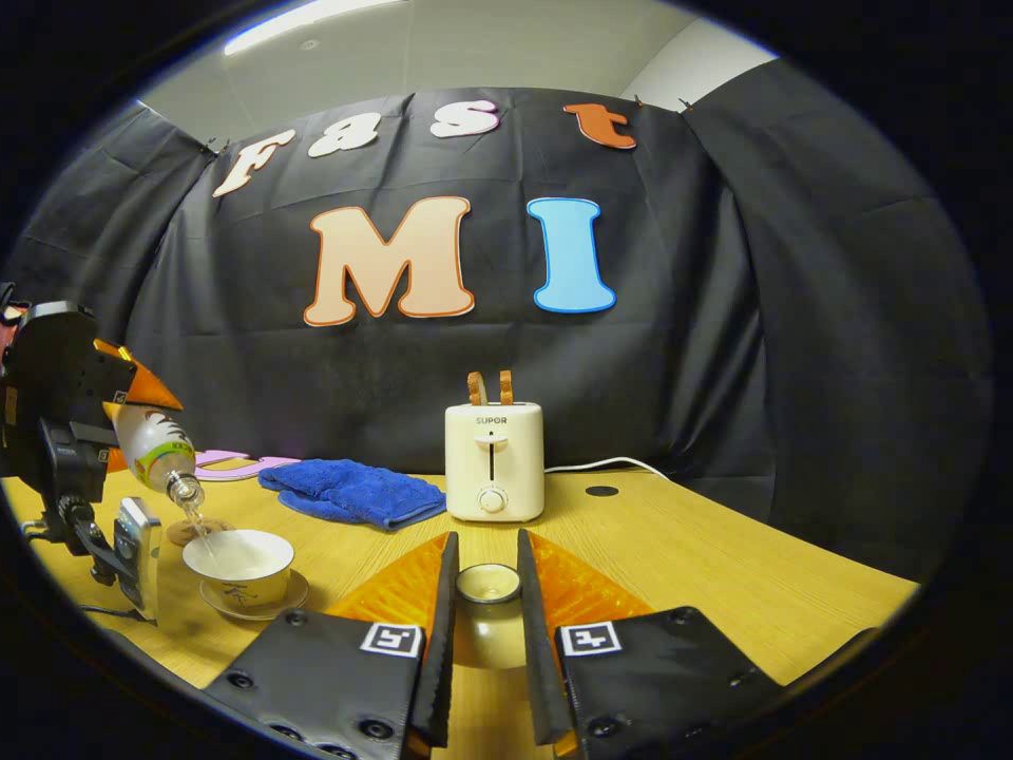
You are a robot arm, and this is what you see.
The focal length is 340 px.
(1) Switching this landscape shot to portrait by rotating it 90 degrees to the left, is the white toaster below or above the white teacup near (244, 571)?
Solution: above
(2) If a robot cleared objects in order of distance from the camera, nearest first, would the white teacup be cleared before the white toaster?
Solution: yes
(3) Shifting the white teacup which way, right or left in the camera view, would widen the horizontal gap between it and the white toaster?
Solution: left
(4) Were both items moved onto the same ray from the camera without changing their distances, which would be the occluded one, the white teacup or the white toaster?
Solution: the white toaster
